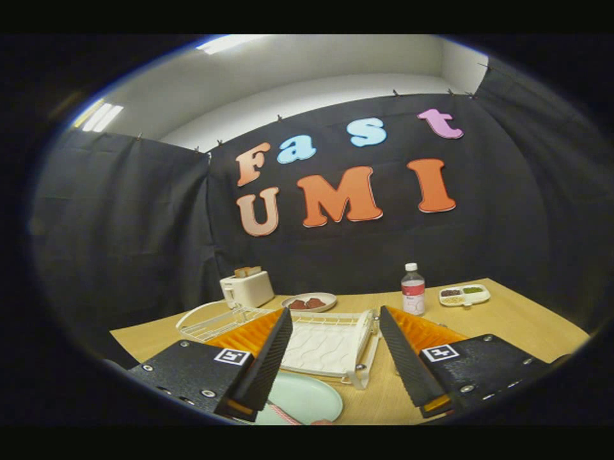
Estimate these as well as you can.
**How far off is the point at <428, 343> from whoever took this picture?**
3.1 in

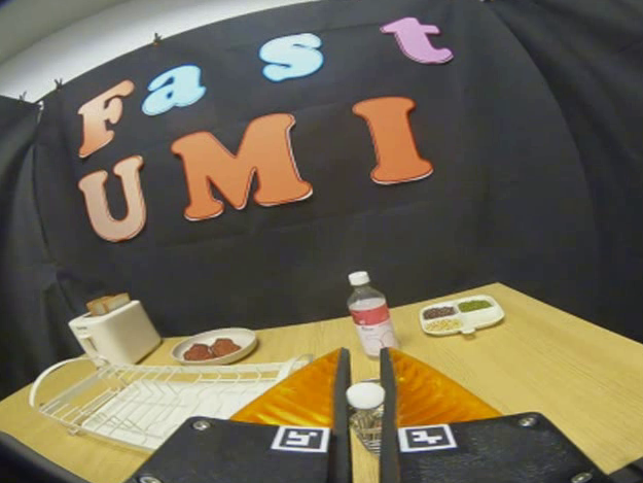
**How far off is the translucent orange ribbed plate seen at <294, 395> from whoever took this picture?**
4.0 in

